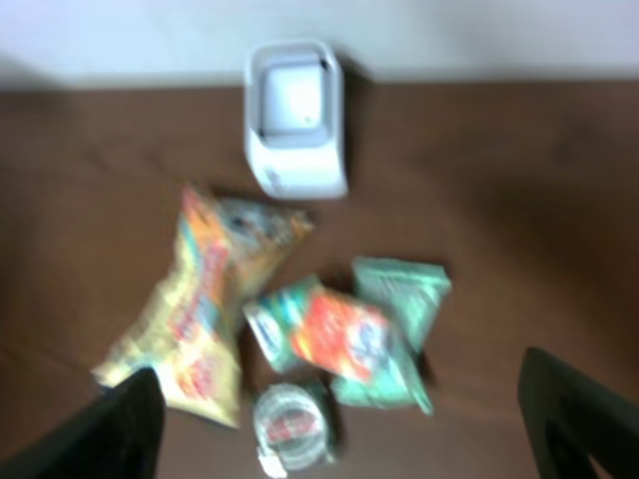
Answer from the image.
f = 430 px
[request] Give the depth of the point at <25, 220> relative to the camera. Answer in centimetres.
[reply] 51.8 cm.
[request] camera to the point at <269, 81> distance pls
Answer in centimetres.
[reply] 41.1 cm.
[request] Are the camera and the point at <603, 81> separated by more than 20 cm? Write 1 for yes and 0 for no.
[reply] 1
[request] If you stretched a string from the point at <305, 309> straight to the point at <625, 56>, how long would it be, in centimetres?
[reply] 38.5 cm.
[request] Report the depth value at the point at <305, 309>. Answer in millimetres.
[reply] 372 mm.
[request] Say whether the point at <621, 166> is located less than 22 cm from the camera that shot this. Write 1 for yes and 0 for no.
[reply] 0
